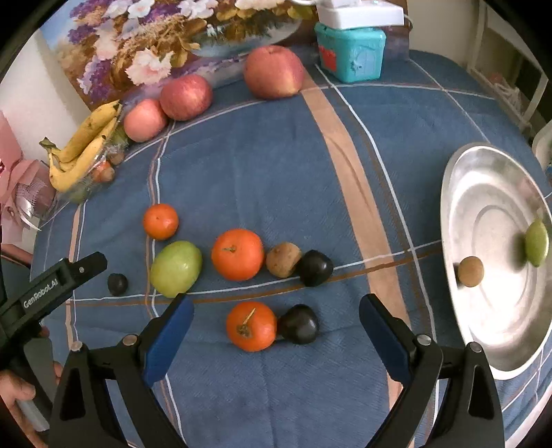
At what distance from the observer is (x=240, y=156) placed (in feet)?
0.677

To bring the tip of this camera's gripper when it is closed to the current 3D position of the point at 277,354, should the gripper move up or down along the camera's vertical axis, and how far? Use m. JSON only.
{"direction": "down", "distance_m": 0.053}

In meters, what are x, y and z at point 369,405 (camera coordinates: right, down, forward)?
(0.074, 0.132, 0.114)

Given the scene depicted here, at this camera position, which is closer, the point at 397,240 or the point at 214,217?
the point at 397,240

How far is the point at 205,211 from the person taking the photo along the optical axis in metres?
0.197

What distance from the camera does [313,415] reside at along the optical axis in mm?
121

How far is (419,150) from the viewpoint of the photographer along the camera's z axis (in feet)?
0.552

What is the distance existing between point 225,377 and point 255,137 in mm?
235

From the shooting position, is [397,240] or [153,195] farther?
[153,195]

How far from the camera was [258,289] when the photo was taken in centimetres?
16.4

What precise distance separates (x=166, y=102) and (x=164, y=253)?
22.1cm

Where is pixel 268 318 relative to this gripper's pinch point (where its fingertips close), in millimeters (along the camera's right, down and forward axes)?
(-6, 18, 7)

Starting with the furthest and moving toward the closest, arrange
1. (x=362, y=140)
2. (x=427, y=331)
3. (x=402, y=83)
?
(x=402, y=83) → (x=362, y=140) → (x=427, y=331)

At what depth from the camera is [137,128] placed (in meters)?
0.239

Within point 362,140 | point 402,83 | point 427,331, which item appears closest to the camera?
point 427,331

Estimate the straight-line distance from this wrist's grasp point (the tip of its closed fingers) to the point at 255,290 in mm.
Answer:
39

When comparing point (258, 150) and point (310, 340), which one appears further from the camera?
point (258, 150)

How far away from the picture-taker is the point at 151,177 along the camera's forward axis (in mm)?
230

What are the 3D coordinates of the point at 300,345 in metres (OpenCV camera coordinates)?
(0.019, 0.081, 0.143)

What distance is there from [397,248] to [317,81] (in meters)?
0.246

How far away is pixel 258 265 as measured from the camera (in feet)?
0.502

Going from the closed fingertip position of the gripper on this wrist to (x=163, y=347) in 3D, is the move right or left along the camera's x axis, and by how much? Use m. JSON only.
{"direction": "left", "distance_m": 0.047}

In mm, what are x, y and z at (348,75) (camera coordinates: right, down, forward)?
(99, -217, 212)

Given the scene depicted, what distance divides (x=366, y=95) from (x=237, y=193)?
20.5cm

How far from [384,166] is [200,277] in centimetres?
19.4

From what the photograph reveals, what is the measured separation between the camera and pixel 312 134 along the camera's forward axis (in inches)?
7.70

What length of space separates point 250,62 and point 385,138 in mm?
179
